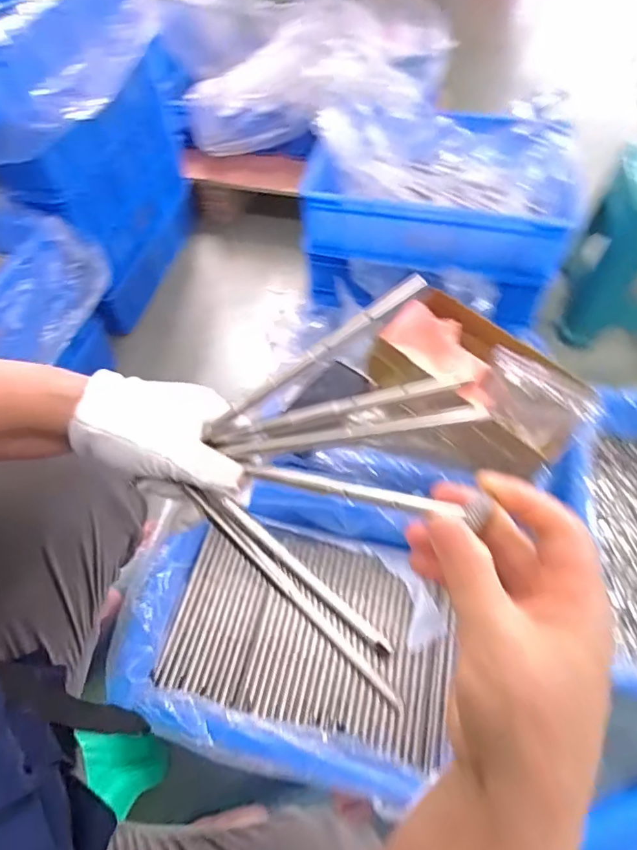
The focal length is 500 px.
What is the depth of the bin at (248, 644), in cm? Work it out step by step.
Endpoints: (127, 588), (452, 666)
Physical span: about 41.7 cm
Span in the image = sqrt((452 - 127)^2 + (666 - 588)^2) = 334 px
Depth = focal length * physical span / span in the image = 500 * 41.7 / 334 = 62.4 cm
